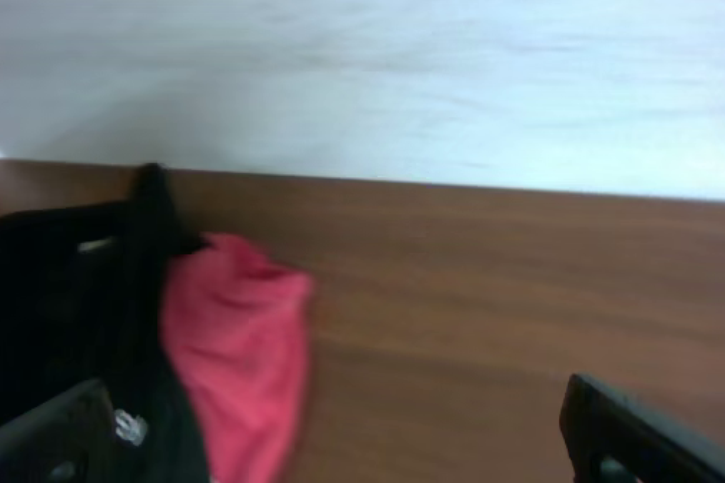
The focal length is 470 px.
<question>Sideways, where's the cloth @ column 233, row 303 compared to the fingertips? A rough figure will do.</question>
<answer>For the cloth @ column 233, row 303: 7 cm to the left.</answer>
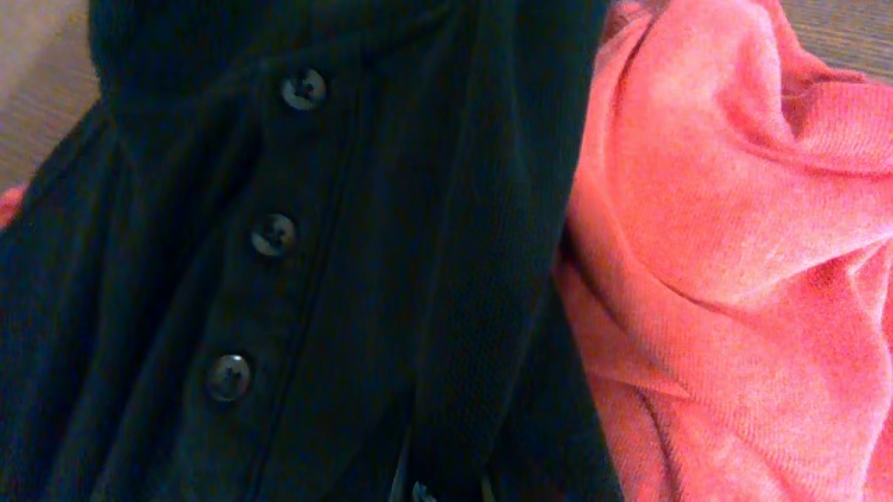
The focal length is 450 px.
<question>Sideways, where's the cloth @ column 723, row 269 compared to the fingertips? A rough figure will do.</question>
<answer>For the cloth @ column 723, row 269: 6 cm to the right.</answer>
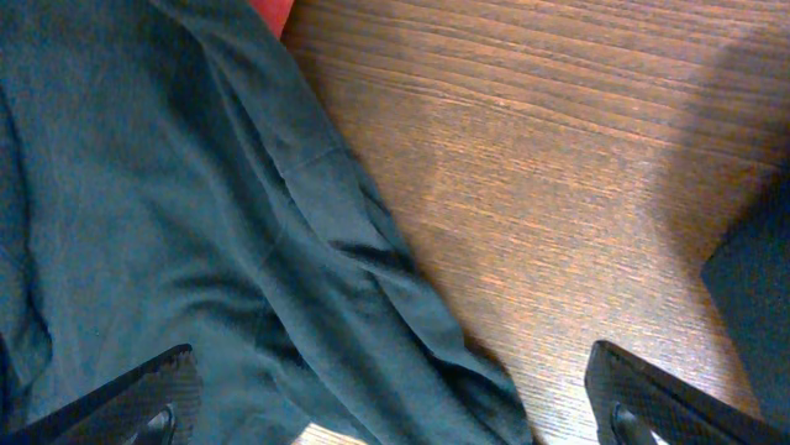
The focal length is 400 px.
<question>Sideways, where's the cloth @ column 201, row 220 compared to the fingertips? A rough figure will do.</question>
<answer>For the cloth @ column 201, row 220: 9 cm to the left.</answer>
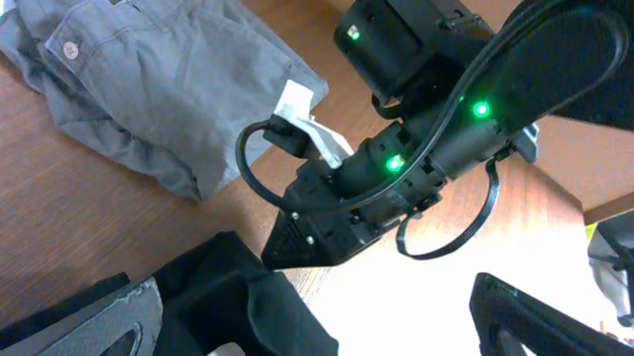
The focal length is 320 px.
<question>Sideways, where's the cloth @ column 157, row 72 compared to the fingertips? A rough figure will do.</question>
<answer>For the cloth @ column 157, row 72: 16 cm to the left.</answer>
